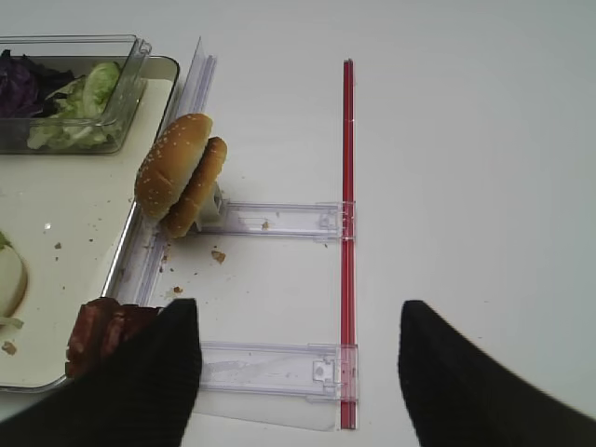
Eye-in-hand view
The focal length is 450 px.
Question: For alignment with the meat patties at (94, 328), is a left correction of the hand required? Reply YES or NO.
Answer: YES

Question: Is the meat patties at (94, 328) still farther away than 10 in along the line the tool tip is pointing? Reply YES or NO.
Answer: NO

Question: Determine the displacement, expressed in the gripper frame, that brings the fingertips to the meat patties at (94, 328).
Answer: 5.2 in left, 4.2 in down, 5.9 in forward

